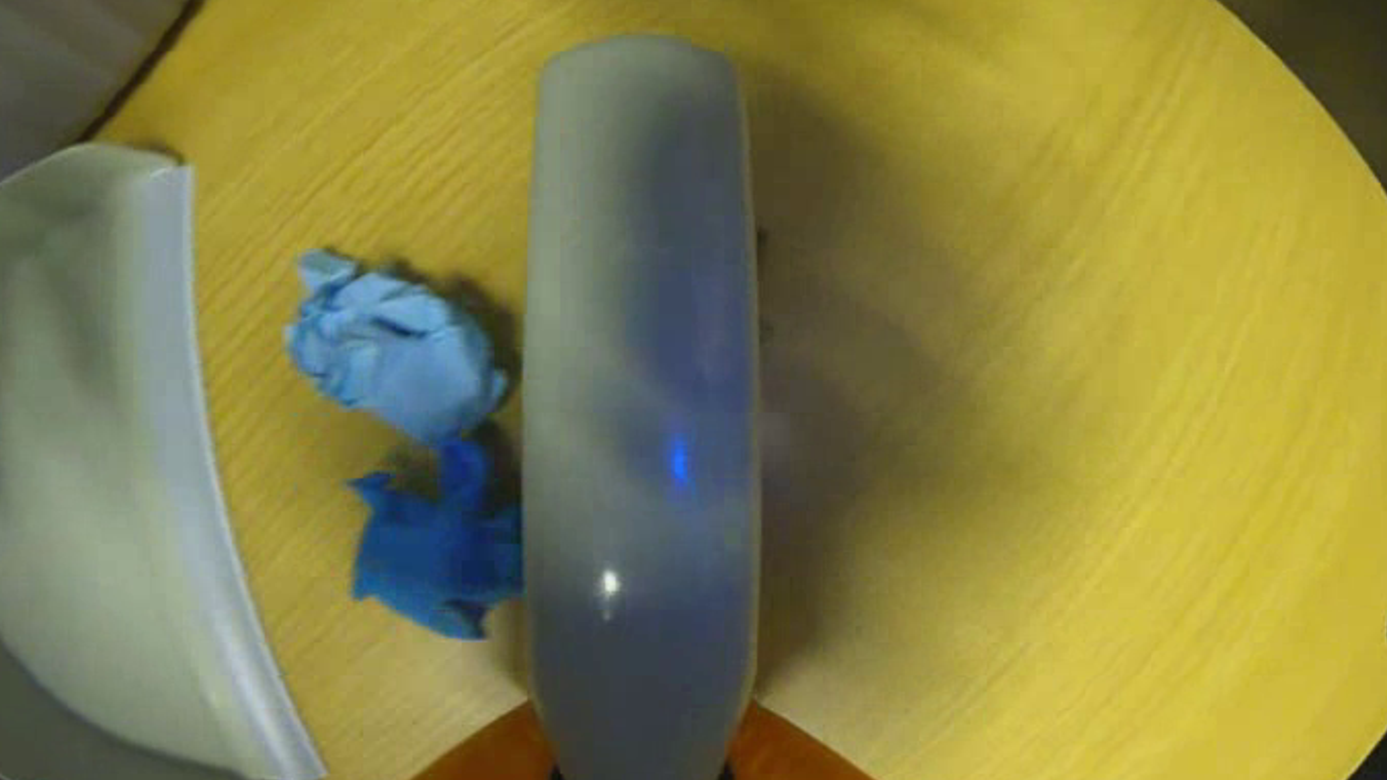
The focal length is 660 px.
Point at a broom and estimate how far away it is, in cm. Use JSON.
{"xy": [637, 438], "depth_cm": 8.8}
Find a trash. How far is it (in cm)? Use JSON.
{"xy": [436, 549], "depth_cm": 11.9}
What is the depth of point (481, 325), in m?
0.127
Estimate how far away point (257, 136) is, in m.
0.130
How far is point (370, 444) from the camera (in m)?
0.134
